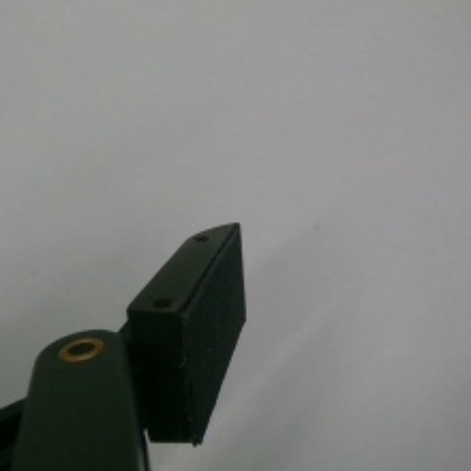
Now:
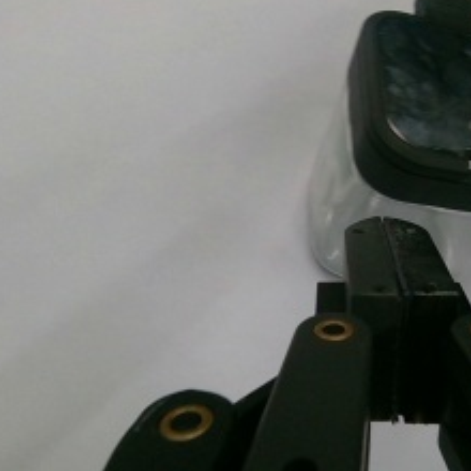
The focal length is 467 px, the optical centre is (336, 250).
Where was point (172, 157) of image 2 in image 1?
[189, 31]
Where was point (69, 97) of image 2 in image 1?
out of view
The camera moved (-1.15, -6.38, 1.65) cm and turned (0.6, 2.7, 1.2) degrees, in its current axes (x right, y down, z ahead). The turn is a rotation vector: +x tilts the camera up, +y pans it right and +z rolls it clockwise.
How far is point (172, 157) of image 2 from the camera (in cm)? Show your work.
In image 1: (189, 31)
Lens distortion: small
Corrected for the turn = (189, 31) rotated by (-0.6, -2.7, -1.2) degrees = (161, 37)
Disparity in y = 37 − 157 = -120 px
Pixels from centre = 37 − 250 = -213 px
Depth = (focal length × move down − pixels from centre × move ahead) / disparity = (467 × (-6.38) − (-213) × 1.65) / (-120) = (-2979.46 − (-351.45)) / (-120) = -2628.01 / (-120) = 21.9 cm
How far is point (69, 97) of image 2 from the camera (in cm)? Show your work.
In image 1: out of view, so can't triangulate
Depth ≈ 21.7 cm
